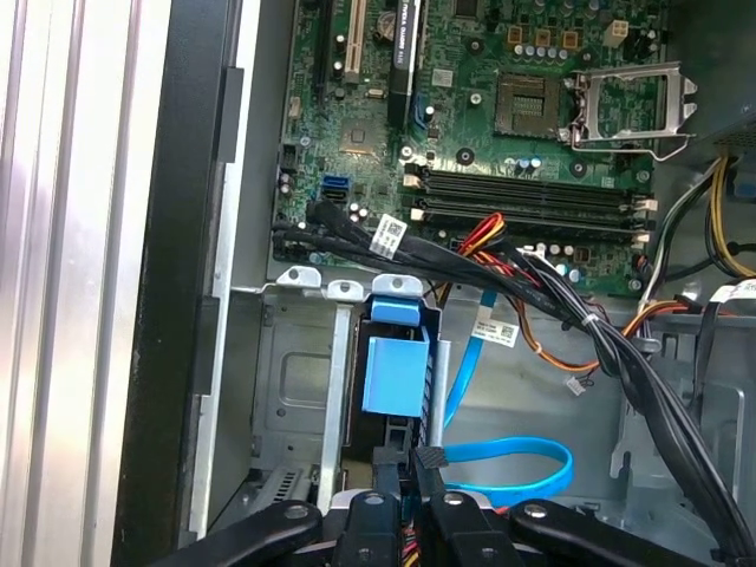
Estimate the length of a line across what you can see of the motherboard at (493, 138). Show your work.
Real size: about 23.9 cm
Endpoints: (284, 125), (648, 148)
Size in the image = sqrt((648 - 284)^2 + (148 - 125)^2) = 365 px
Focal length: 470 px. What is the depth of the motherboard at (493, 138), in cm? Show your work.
Depth = focal length * real size / size in the image = 470 * 23.9 / 365 = 30.8 cm
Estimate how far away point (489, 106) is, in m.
0.309
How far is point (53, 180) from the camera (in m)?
0.324
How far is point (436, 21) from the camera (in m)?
0.311
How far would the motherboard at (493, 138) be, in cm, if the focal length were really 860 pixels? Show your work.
Depth = focal length * real size / size in the image = 860 * 23.9 / 365 = 56.3 cm
